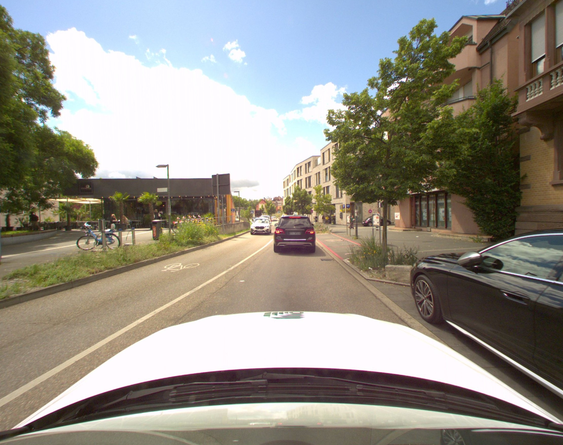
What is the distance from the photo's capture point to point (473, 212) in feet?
38.1

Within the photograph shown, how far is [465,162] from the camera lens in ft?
35.3

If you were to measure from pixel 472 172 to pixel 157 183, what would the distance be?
22329 millimetres

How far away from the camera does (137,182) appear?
21528 mm

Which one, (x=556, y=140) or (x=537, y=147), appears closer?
(x=556, y=140)

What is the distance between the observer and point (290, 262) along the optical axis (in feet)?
29.2

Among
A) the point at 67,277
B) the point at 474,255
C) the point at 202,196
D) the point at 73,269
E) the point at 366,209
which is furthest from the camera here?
the point at 366,209

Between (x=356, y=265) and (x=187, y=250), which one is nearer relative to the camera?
(x=356, y=265)

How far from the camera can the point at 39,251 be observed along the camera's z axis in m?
10.2

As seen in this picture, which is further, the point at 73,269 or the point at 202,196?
the point at 202,196

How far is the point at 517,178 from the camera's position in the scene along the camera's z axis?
9768 millimetres

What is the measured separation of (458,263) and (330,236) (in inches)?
642

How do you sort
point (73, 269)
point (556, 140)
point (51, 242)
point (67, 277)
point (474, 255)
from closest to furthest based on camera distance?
1. point (474, 255)
2. point (67, 277)
3. point (73, 269)
4. point (556, 140)
5. point (51, 242)

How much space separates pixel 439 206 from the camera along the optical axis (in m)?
17.7

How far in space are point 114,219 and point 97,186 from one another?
120 inches

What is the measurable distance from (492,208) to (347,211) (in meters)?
28.0

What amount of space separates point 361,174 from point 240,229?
20.8 metres

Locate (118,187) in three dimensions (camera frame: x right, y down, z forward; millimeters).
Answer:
(-14142, -2980, 21198)

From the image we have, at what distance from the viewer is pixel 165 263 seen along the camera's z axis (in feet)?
28.6

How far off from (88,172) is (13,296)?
53.1 ft

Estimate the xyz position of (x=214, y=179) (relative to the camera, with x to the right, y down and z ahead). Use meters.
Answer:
(-6.00, -3.75, 21.84)

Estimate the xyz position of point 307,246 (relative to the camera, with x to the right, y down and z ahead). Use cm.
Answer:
(116, 109, 1122)

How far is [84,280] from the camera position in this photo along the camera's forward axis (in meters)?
6.05
